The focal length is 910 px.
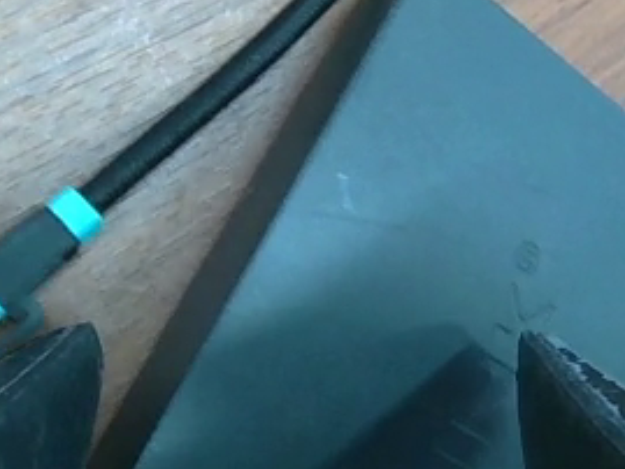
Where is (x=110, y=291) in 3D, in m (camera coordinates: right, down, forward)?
(-0.034, 0.010, 0.157)

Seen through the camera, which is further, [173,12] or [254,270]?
[173,12]

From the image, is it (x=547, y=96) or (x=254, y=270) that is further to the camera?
(x=547, y=96)

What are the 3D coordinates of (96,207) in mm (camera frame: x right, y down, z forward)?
(-35, -4, 151)

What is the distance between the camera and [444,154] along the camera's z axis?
15.4 cm

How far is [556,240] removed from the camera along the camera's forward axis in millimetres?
163

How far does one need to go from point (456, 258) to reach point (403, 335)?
0.02 m

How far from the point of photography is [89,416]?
145 millimetres

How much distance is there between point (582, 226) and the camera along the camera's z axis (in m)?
0.17

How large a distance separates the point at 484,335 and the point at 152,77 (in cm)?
7.3

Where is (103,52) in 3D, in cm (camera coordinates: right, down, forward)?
(-3.6, -3.1, 15.7)

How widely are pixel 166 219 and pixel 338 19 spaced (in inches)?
2.01

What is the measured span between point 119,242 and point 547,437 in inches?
3.05

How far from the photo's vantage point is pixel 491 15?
6.21 inches

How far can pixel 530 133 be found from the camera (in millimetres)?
161

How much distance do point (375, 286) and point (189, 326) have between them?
0.100ft

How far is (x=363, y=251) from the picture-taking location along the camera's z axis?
0.15 metres

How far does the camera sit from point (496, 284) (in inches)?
6.20

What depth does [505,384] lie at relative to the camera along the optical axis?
158 mm

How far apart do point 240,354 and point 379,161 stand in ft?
0.13
